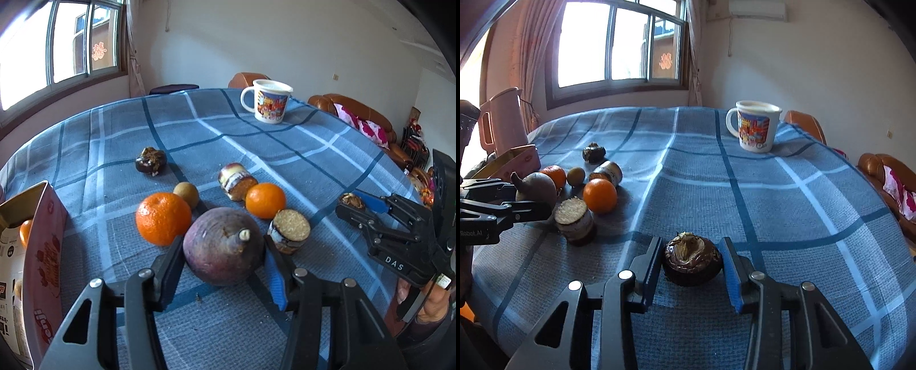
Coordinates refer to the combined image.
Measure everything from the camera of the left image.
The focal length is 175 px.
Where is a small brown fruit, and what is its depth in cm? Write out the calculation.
Pixel: (186, 194)
Endpoints: (178, 183), (198, 202)
Size in pixels = sqrt((198 - 178)^2 + (202 - 183)^2) = 28 px
True size: about 2.7 cm
Distance = focal length * true size / size in pixels = 175 * 2.7 / 28 = 16.9 cm
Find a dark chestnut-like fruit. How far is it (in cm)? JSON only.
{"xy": [151, 163], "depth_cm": 19.6}
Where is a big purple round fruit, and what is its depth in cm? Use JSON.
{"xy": [224, 246], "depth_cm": 8.8}
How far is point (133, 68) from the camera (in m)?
1.56
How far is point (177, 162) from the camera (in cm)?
23.4
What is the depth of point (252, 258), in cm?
9.2
